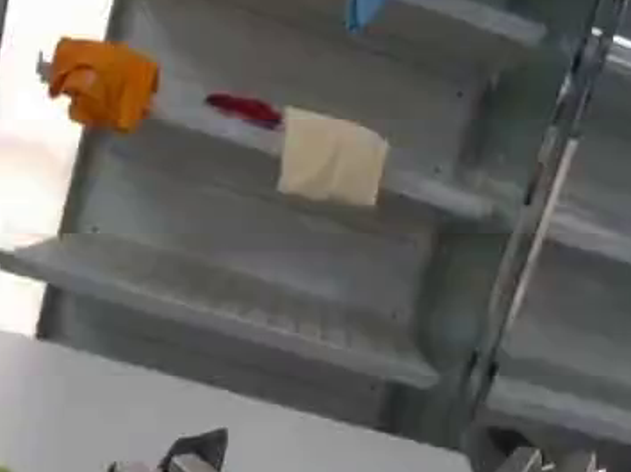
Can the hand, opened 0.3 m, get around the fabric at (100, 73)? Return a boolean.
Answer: true
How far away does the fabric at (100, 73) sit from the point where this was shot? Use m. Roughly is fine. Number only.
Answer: 1.06
